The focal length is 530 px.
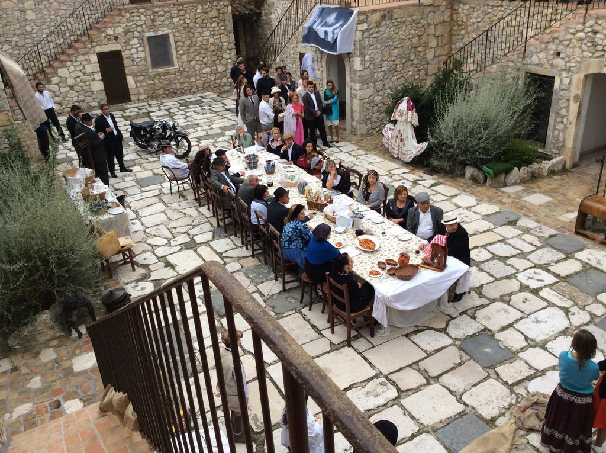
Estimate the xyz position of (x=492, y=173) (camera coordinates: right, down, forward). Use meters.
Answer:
(3.67, -1.04, 10.25)

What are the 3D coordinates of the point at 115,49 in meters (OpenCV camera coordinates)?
(-5.84, -5.52, 16.45)

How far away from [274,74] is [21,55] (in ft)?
25.7

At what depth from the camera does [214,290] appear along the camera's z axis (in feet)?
25.4

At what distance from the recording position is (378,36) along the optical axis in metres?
12.5

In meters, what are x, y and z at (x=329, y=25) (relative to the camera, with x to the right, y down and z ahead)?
(0.63, -4.81, 12.64)

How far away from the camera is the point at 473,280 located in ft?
24.2

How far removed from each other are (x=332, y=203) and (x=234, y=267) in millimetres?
1798

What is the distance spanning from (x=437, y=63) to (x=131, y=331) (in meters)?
12.7

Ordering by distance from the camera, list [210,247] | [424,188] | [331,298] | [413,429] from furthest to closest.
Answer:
1. [424,188]
2. [210,247]
3. [331,298]
4. [413,429]

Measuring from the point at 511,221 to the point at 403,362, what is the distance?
416 cm

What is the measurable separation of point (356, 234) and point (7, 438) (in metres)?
4.46

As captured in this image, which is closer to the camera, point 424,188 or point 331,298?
point 331,298

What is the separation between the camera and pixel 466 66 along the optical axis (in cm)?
1302

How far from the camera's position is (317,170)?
9.41m

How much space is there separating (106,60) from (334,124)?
820cm

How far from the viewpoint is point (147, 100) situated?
17438 millimetres

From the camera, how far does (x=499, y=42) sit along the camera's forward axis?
39.4ft

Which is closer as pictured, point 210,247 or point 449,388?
point 449,388

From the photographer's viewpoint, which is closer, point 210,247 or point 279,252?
point 279,252

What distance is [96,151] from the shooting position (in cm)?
1027

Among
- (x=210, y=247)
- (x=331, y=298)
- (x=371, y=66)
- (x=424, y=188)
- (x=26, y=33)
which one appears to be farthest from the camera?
(x=26, y=33)

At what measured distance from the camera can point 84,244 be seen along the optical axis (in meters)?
6.96
